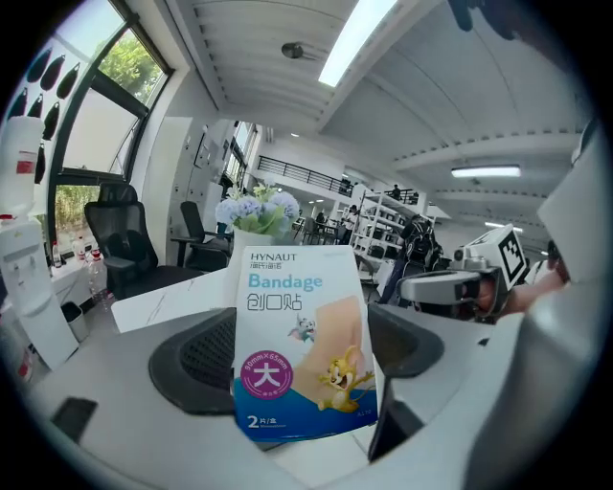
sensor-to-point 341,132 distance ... 7.6 ft
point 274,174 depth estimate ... 17.7 ft
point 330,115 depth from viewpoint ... 5.8 ft
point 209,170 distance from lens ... 5.8 ft
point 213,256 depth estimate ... 4.0 ft
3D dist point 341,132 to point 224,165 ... 10.3 ft
